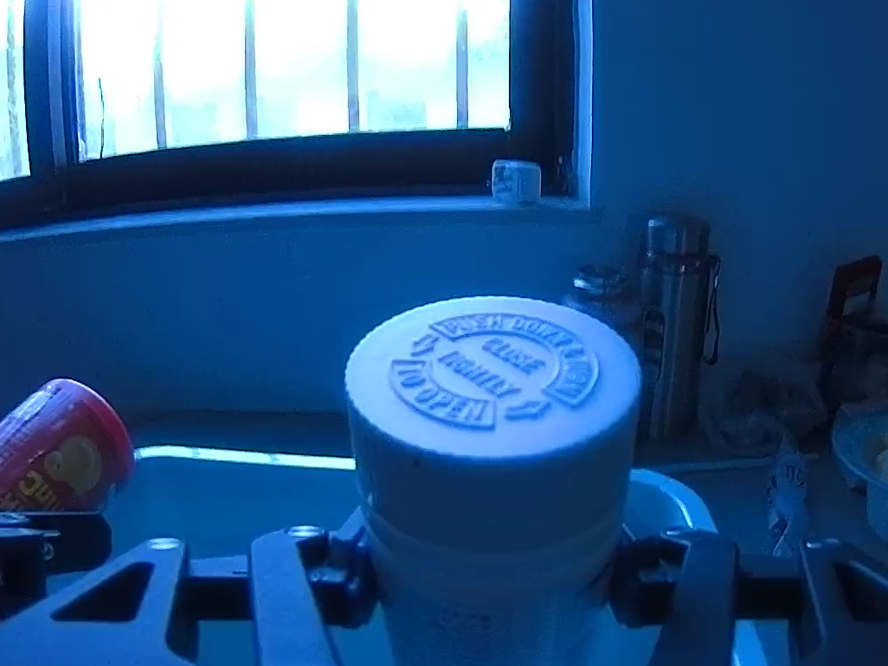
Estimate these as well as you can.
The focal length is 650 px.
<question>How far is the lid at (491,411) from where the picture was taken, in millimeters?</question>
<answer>81 millimeters</answer>
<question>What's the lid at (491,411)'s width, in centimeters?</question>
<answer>3.8 centimeters</answer>
